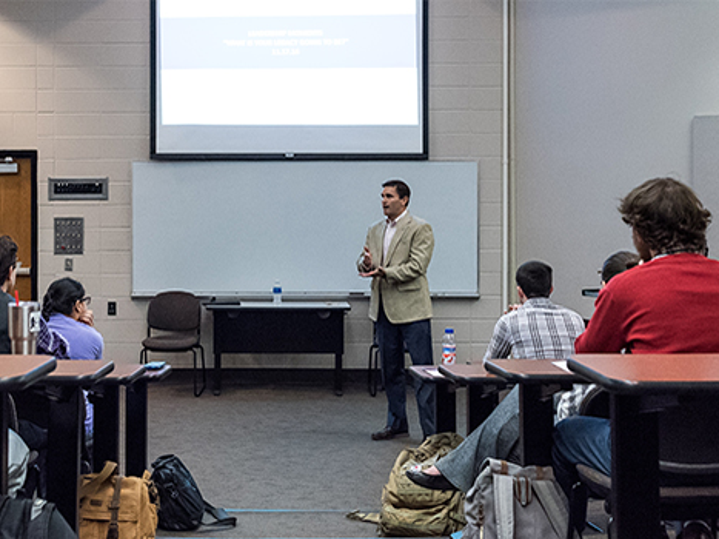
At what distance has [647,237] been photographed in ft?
7.35

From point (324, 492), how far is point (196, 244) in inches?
123

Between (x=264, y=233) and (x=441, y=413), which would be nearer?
(x=441, y=413)

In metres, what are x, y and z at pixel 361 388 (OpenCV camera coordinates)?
(0.00, 0.87, 6.13)

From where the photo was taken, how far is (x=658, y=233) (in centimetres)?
221

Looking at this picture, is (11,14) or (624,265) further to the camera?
(11,14)

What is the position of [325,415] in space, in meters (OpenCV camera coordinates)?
(-0.21, 0.90, 5.16)

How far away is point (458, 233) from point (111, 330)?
271 cm

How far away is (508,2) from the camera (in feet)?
20.6

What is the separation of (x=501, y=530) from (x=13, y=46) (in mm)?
5423

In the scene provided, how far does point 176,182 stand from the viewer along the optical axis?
20.1ft

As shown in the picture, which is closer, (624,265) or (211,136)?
(624,265)

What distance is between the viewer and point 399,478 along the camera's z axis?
2860mm

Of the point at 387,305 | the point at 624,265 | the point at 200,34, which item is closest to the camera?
the point at 624,265

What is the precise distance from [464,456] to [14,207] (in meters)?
4.78

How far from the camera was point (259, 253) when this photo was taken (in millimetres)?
6205

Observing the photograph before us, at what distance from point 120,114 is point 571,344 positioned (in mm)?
4256

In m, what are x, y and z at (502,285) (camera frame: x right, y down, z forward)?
(1.05, 0.12, 6.37)

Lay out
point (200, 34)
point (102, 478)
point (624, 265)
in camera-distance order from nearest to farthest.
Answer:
point (102, 478)
point (624, 265)
point (200, 34)

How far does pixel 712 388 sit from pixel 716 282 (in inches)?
28.0

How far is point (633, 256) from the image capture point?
3.27 meters

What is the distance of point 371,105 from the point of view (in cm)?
618

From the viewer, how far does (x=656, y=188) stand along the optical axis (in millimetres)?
2253
